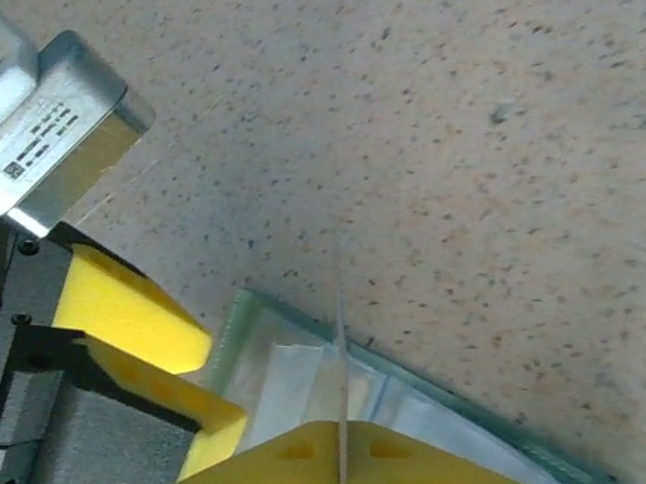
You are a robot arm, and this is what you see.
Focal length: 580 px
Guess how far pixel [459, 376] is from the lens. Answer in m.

I'd say 0.194 meters.

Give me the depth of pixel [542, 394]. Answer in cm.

17.9 centimeters from the camera.

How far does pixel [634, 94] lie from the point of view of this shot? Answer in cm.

Somewhere near 18.0 centimeters.

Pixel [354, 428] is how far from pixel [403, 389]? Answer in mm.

Best guess: 116 millimeters.

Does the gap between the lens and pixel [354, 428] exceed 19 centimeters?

Nope

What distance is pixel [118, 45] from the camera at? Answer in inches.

Its depth is about 13.5 inches.

